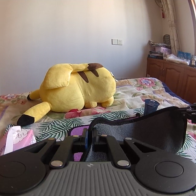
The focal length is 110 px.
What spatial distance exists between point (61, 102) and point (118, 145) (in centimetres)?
40.8

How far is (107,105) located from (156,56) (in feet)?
4.655

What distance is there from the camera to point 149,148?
7.5cm

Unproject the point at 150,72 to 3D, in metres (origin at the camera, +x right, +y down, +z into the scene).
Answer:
(0.861, -0.425, 1.648)

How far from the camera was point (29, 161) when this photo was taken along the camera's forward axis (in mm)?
51

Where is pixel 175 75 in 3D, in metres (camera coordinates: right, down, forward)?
(1.003, -0.302, 1.183)

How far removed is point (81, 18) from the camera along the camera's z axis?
1.188 meters

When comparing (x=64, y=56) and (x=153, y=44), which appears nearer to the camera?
(x=64, y=56)

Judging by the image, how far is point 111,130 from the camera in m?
0.163

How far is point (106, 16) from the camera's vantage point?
49.71 inches

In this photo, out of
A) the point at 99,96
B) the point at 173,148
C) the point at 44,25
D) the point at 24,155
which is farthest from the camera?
the point at 44,25

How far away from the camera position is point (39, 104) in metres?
0.415

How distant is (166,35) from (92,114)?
1.974 metres

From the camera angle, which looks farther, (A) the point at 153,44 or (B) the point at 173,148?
(A) the point at 153,44

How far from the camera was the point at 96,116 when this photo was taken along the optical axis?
432mm

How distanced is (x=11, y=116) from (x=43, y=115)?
183 millimetres

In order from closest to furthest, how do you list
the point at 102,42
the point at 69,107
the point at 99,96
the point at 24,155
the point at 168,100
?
1. the point at 24,155
2. the point at 69,107
3. the point at 99,96
4. the point at 168,100
5. the point at 102,42

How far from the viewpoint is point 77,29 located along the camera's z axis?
1235 millimetres

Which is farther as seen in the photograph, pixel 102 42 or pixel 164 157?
pixel 102 42

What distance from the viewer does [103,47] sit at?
1.428 metres

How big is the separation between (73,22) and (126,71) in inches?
41.37

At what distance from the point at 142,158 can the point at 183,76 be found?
1.446 m

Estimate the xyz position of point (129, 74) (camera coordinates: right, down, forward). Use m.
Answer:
(0.492, -0.375, 1.687)
